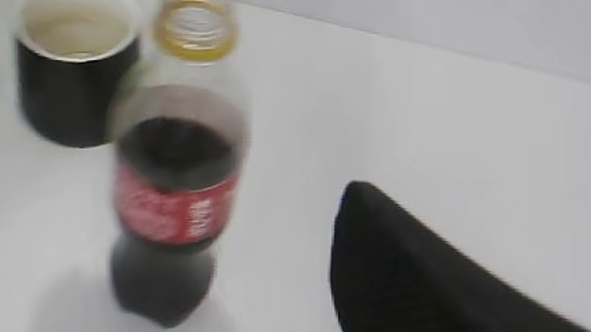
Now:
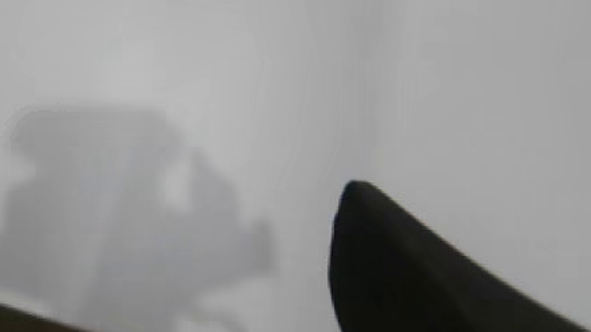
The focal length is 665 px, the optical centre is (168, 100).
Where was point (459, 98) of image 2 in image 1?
out of view
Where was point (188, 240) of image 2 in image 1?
out of view
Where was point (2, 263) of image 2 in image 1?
out of view
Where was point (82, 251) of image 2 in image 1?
out of view
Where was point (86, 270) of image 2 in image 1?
out of view
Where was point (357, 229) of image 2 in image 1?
on the gripper
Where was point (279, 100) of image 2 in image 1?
out of view
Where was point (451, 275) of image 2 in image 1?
on the gripper
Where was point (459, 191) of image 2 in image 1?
out of view
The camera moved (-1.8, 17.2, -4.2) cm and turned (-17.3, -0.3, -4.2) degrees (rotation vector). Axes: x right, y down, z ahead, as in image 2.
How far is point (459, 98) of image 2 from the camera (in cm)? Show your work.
Match in image 1: out of view, so can't triangulate
Estimated depth ≈ 39.2 cm
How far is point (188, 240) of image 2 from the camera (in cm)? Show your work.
Match in image 1: out of view, so can't triangulate
Estimated depth ≈ 34.6 cm
